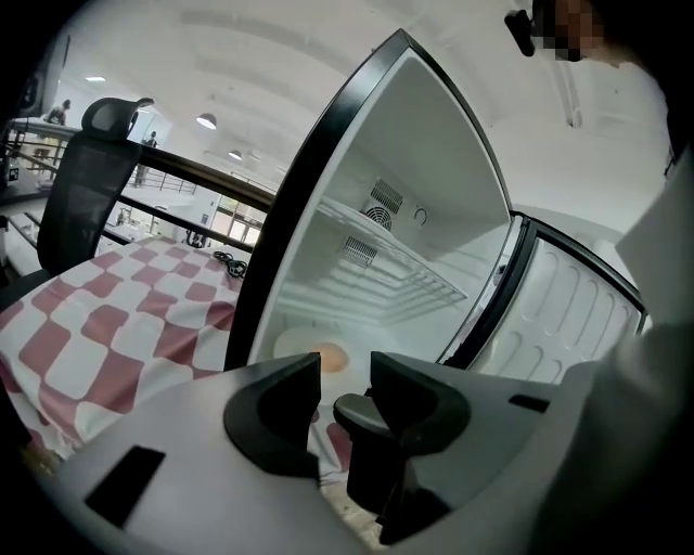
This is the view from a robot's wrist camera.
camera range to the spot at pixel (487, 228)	296 mm
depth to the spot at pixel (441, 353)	313 mm
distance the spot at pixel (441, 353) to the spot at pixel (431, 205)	367 mm
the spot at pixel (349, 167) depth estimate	294 mm
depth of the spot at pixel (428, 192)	333 mm
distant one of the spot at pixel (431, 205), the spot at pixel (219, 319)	The spot at pixel (431, 205)
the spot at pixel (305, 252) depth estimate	323 mm
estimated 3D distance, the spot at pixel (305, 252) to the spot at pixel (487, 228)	408 mm
